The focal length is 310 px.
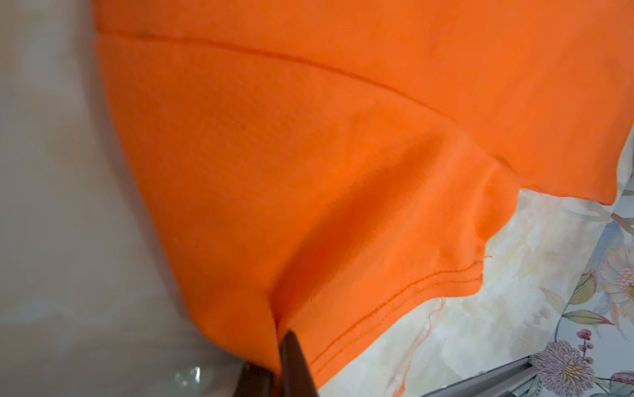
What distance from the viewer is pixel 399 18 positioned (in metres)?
0.09

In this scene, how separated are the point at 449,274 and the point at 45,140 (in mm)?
179

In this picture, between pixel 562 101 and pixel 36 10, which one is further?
pixel 562 101

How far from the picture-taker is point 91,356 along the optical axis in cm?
6.3

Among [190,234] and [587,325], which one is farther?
[587,325]

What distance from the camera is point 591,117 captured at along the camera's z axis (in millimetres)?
253

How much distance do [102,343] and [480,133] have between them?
153 millimetres

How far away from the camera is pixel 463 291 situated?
199 mm

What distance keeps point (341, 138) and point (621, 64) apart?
11.11 inches

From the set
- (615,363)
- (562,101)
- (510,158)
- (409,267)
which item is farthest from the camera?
(615,363)

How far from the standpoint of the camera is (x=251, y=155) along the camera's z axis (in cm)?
7.1

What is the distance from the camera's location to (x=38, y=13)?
0.128 feet

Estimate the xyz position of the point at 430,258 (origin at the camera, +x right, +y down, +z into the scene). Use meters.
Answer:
(0.051, 0.025, 0.156)

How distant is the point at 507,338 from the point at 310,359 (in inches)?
13.00

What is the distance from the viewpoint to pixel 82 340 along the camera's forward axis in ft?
0.20

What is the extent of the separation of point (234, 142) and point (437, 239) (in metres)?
0.12

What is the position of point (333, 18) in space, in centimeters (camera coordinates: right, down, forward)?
(0.4, -4.0, 7.2)

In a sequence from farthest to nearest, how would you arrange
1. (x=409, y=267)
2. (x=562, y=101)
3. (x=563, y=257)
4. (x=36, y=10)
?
1. (x=563, y=257)
2. (x=562, y=101)
3. (x=409, y=267)
4. (x=36, y=10)

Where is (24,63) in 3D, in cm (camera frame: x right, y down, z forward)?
(-4.4, -1.9, 4.0)

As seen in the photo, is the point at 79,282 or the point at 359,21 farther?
the point at 359,21

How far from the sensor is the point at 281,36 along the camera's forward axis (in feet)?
0.21

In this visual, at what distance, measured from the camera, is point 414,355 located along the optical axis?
19.4cm

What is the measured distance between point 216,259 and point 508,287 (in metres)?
0.28
